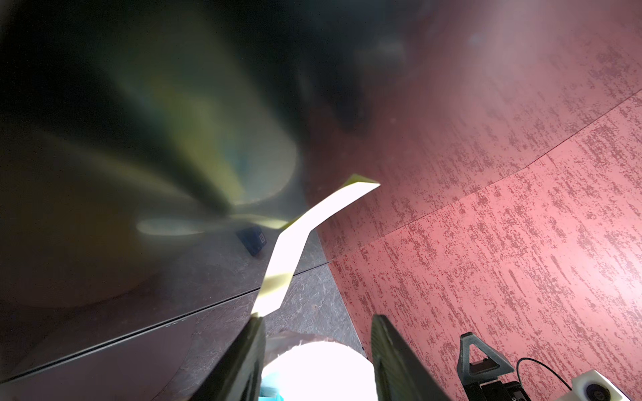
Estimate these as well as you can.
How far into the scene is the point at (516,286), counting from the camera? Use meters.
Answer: Roughly 0.55 m
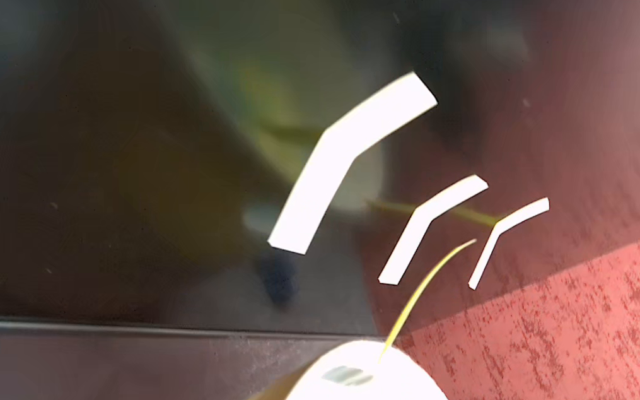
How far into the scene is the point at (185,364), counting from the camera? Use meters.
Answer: Roughly 0.49 m
